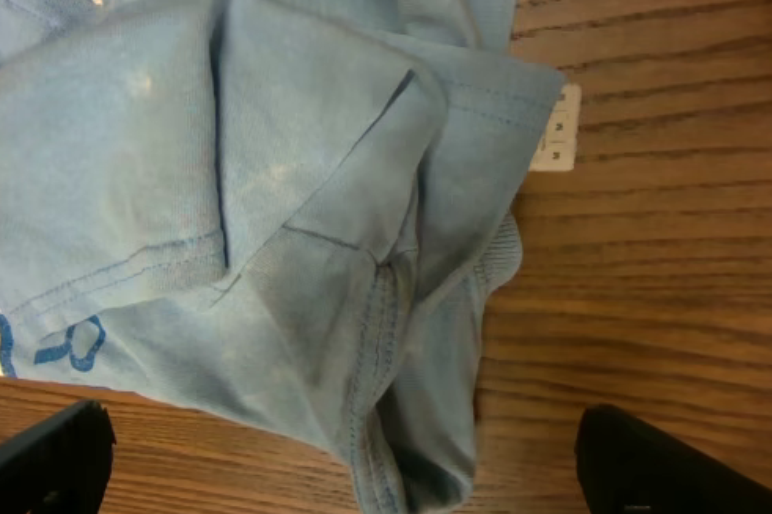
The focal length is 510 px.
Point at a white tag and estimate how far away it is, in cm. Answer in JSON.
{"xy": [558, 142], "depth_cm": 15.8}
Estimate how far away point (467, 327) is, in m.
0.151
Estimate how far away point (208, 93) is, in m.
0.153
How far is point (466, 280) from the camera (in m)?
0.147
